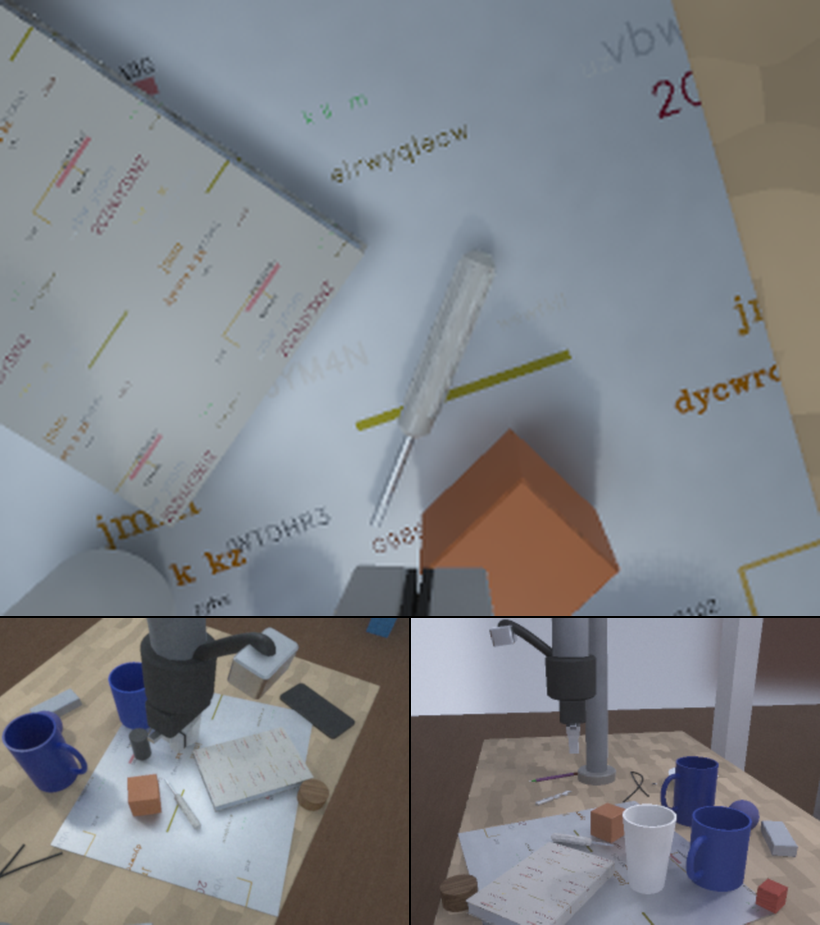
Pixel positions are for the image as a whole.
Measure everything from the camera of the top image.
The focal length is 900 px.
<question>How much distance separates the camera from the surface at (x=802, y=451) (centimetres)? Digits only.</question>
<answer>33.2</answer>
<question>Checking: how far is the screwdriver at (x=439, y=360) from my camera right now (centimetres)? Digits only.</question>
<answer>31.1</answer>
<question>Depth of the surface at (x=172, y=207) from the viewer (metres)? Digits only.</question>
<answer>0.295</answer>
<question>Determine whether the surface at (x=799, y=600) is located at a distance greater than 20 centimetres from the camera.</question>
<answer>Yep.</answer>
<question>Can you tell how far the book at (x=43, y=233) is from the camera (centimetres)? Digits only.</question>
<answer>29.8</answer>
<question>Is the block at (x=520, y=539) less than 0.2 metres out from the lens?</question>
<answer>Nope.</answer>
